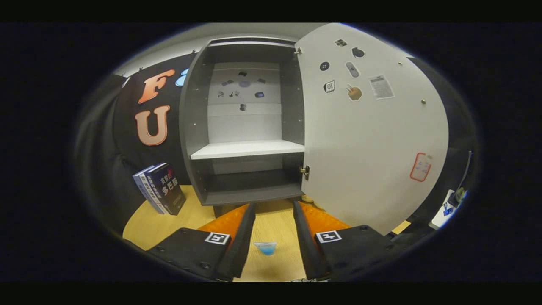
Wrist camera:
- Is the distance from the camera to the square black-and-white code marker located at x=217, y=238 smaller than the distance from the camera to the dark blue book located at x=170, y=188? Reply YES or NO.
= YES
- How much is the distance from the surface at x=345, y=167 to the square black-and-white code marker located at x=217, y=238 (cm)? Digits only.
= 33.7
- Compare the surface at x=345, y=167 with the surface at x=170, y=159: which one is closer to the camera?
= surface at x=345, y=167
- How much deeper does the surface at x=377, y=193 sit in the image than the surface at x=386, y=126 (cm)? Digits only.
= 4.3
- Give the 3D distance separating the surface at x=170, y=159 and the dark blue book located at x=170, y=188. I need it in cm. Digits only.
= 34.4
